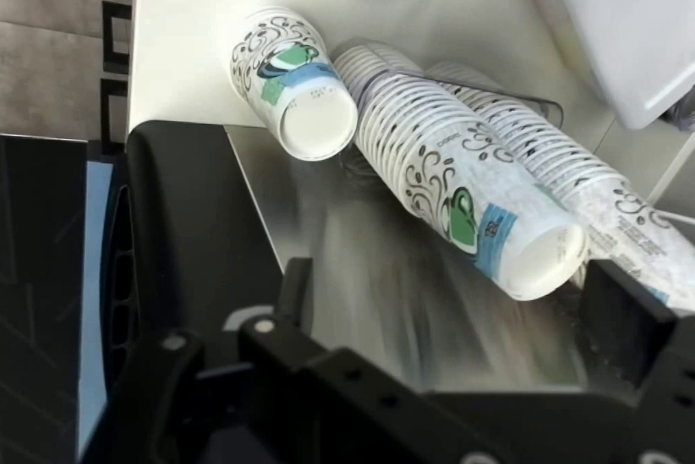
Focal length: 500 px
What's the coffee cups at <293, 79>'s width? 6.8 centimeters
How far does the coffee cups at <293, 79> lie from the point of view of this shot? 34.8 centimeters
